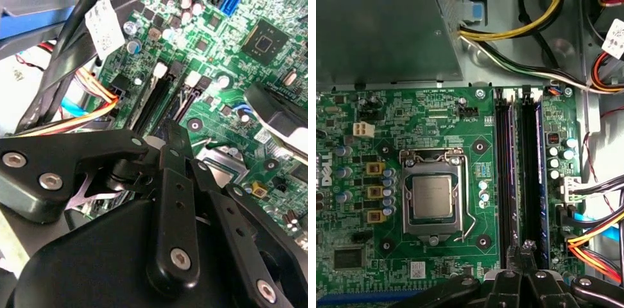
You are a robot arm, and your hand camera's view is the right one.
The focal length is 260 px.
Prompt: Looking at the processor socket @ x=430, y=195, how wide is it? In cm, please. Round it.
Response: about 3 cm

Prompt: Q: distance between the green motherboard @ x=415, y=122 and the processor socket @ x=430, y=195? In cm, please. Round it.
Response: about 6 cm

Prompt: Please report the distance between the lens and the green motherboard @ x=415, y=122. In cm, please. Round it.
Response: about 20 cm

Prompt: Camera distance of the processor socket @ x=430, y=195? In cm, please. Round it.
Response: about 20 cm

